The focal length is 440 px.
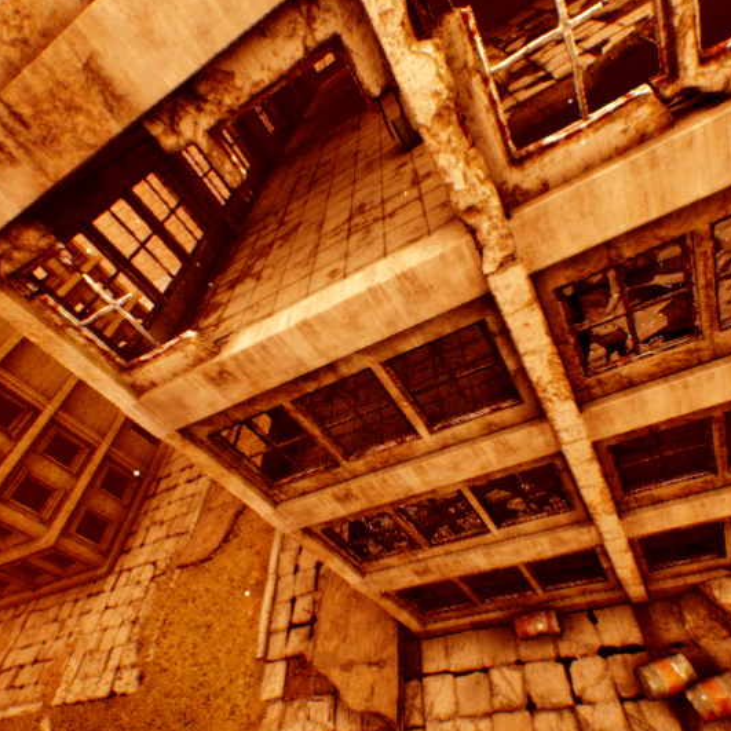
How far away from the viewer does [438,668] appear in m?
10.5

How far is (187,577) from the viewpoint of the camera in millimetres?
17150

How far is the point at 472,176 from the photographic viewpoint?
3.86 metres

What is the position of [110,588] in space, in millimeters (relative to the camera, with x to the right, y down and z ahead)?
(-11479, 10042, 19680)

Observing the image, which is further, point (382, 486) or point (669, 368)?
point (382, 486)

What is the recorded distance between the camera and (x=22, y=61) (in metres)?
3.50

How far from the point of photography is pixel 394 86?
3.61 meters

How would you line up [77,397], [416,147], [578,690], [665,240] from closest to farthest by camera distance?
[665,240] → [416,147] → [578,690] → [77,397]

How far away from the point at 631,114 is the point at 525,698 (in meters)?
10.7

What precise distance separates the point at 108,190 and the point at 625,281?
8.28 m

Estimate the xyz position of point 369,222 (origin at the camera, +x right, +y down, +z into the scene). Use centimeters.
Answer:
(5, -199, 614)

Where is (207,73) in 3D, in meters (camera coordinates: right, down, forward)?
(-1.28, -2.36, 3.56)

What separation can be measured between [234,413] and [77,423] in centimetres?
2019

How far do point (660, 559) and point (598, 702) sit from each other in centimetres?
311

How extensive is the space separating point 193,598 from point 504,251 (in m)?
16.8

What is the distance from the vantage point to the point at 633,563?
8346 mm

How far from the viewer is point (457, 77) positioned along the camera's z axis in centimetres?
355

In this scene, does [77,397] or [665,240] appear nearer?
[665,240]

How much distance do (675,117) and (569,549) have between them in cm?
715

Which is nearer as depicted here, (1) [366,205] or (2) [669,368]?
(2) [669,368]

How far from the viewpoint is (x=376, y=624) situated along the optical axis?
11454mm

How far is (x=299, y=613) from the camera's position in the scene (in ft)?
44.0

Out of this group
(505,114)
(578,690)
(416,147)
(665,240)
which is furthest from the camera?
(578,690)
